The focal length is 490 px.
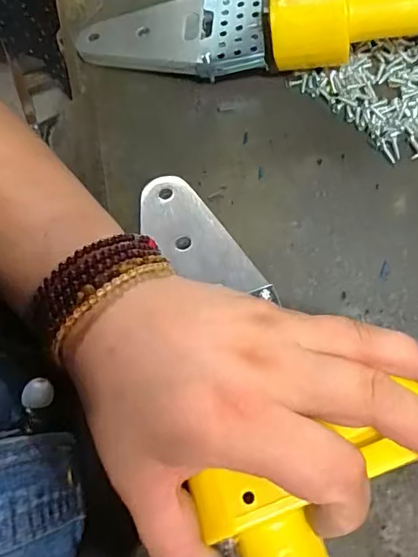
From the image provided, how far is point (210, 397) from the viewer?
0.582 feet

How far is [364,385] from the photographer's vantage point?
0.579 feet

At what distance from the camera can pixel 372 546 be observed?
0.222 meters

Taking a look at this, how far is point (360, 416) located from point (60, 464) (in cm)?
12.6

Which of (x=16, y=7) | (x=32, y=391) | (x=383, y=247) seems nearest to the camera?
(x=32, y=391)

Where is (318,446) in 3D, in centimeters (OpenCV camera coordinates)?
(3.7, 5.6, 16.8)

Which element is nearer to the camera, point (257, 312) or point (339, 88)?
point (257, 312)

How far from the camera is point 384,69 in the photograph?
322mm

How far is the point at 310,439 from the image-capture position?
170mm

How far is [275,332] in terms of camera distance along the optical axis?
0.193 metres

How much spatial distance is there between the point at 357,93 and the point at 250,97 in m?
0.072

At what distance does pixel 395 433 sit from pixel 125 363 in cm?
10.1

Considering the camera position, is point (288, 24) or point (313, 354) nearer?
point (313, 354)

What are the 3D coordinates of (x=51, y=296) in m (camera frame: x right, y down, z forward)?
(-0.063, 0.007, 0.204)

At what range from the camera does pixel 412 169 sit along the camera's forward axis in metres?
0.296

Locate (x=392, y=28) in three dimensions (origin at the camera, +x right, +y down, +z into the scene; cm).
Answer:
(11.7, -15.9, 29.1)

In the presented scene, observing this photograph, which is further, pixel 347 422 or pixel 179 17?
pixel 179 17

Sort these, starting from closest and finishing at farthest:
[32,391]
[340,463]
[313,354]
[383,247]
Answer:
[340,463]
[313,354]
[32,391]
[383,247]

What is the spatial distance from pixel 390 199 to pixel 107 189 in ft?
0.565

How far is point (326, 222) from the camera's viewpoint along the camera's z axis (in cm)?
28.7

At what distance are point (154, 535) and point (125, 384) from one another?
0.056 meters

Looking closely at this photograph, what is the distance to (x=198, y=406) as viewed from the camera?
0.582ft

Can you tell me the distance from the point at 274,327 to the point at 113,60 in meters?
0.230
